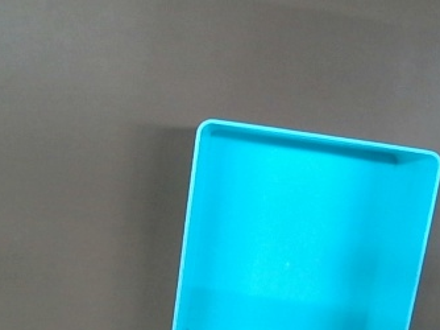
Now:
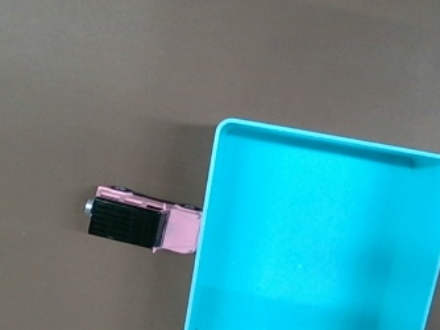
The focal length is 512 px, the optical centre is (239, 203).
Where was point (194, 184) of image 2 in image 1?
[179, 184]
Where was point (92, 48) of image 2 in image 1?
[78, 54]
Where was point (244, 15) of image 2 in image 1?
[226, 18]
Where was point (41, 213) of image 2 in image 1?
[32, 217]
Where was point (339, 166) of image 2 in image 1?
[323, 165]
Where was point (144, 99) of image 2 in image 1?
[130, 103]
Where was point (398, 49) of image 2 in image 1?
[379, 48]
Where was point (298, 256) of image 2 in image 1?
[286, 255]
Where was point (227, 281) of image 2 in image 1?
[216, 281]
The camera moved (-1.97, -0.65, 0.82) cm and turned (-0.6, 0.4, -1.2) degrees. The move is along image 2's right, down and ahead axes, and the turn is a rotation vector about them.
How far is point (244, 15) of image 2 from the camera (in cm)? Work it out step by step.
Match in image 1: (226, 18)
Lens distortion: small
Corrected for the turn = (226, 18) rotated by (0.6, -0.4, 1.2) degrees = (226, 12)
Disparity in x = 226 − 244 = -18 px
Pixels from centre = 226 − 239 = -13 px
Depth = (focal length × move right − pixels from centre × move ahead) ÷ disparity = (512 × (-1.97) − (-13) × 0.82) ÷ (-18) = (-1008.64 − (-10.66)) ÷ (-18) = -997.98 ÷ (-18) = 55.4 cm
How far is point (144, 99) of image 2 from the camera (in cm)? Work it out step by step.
Match in image 1: (130, 103)
Lens distortion: small
Corrected for the turn = (130, 103) rotated by (0.6, -0.4, 1.2) degrees = (128, 95)
Disparity in x = 128 − 144 = -16 px
Pixels from centre = 128 − 239 = -111 px
Depth = (focal length × move right − pixels from centre × move ahead) ÷ disparity = (512 × (-1.97) − (-111) × 0.82) ÷ (-16) = (-1008.64 − (-91.02)) ÷ (-16) = -917.62 ÷ (-16) = 57.4 cm
